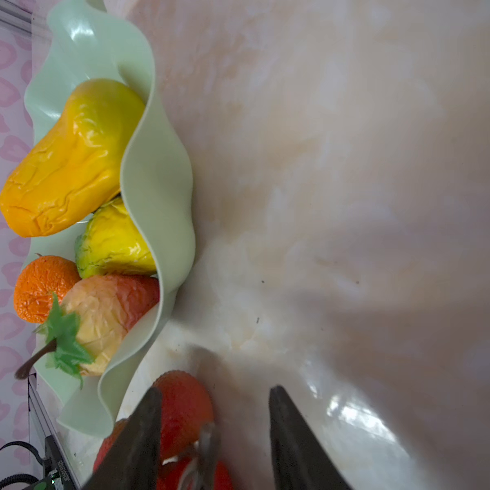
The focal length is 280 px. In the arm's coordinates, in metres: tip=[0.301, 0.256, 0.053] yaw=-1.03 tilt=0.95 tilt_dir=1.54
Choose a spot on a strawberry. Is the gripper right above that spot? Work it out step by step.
Strawberry: pixel (186, 404)
Going straight down, the gripper lands at: (284, 364)
Error right in the image ≈ -0.046 m
Error up in the image ≈ -0.028 m
Image right, in the arm's axes = (cos(yaw), sin(yaw)) = (cos(-1.03), sin(-1.03)) = (0.515, -0.857)
Image up, in the arm's axes = (-sin(yaw), cos(yaw)) = (0.857, 0.515)
Move = error right × image right + error up × image up = -0.046 × (0.515, -0.857) + (-0.028) × (0.857, 0.515) = (-0.048, 0.025) m
Target = tip + move = (0.301, 0.256) + (-0.048, 0.025) = (0.253, 0.281) m
Distance to move = √((-0.048)² + 0.025²) = 0.054 m
Lined up (within 0.02 m)? 0.054 ≥ 0.02, so no
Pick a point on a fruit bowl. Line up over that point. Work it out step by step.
Fruit bowl: pixel (85, 52)
Going straight down, the gripper lands at: (284, 364)
Error right in the image ≈ -0.100 m
Error up in the image ≈ 0.157 m
Image right, in the arm's axes = (cos(yaw), sin(yaw)) = (cos(-1.03), sin(-1.03)) = (0.515, -0.857)
Image up, in the arm's axes = (-sin(yaw), cos(yaw)) = (0.857, 0.515)
Move = error right × image right + error up × image up = -0.100 × (0.515, -0.857) + 0.157 × (0.857, 0.515) = (0.083, 0.167) m
Target = tip + move = (0.301, 0.256) + (0.083, 0.167) = (0.384, 0.423) m
Distance to move = √(0.083² + 0.167²) = 0.186 m
Lined up before moving (within 0.02 m)? 0.186 ≥ 0.02, so no
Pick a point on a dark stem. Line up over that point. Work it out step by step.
Dark stem: pixel (50, 348)
Going straight down, the gripper lands at: (284, 364)
Error right in the image ≈ -0.076 m
Error up in the image ≈ 0.005 m
Image right, in the arm's axes = (cos(yaw), sin(yaw)) = (cos(-1.03), sin(-1.03)) = (0.515, -0.857)
Image up, in the arm's axes = (-sin(yaw), cos(yaw)) = (0.857, 0.515)
Move = error right × image right + error up × image up = -0.076 × (0.515, -0.857) + 0.005 × (0.857, 0.515) = (-0.035, 0.068) m
Target = tip + move = (0.301, 0.256) + (-0.035, 0.068) = (0.266, 0.324) m
Distance to move = √((-0.035)² + 0.068²) = 0.076 m
Lined up before moving (within 0.02 m)? 0.076 ≥ 0.02, so no
